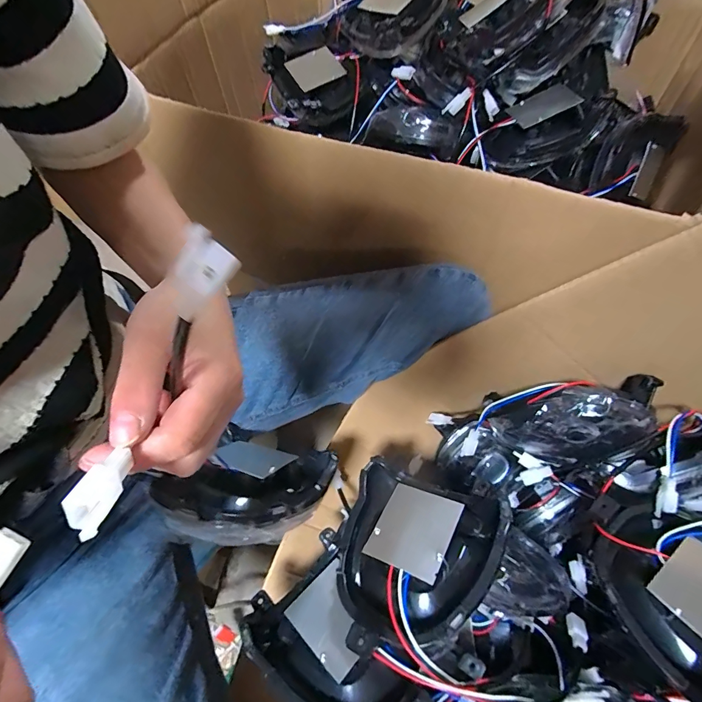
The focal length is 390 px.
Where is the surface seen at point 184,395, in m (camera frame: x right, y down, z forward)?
(-0.073, 0.019, 0.172)

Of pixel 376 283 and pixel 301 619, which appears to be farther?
pixel 376 283

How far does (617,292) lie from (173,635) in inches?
16.78

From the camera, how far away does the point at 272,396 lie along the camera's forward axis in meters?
0.405

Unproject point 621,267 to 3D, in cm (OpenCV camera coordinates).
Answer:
(18.7, -5.8, 27.2)

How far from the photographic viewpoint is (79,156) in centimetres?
23.3

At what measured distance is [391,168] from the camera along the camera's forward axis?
0.366 meters

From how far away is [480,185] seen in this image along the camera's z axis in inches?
13.63

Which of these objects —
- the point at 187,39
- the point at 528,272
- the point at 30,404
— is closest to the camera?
the point at 30,404

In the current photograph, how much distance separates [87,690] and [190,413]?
0.788 feet

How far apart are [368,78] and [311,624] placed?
2.228ft

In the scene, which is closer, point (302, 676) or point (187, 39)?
point (302, 676)

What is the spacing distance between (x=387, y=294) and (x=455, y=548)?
0.775ft

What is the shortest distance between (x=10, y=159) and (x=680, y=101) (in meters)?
0.859

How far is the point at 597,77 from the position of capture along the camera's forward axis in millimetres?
506

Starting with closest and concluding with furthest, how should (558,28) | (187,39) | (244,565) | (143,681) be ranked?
(143,681), (558,28), (187,39), (244,565)

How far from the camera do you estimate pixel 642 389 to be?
36.1 cm

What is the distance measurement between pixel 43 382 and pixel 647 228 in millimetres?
438

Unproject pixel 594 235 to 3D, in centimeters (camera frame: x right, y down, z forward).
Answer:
(20.9, -9.9, 33.6)

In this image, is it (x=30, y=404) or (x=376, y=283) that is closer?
(x=30, y=404)

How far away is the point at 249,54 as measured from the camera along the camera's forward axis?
629 mm

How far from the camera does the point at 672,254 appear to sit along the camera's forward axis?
254 millimetres

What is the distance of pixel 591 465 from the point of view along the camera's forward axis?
15.07 inches
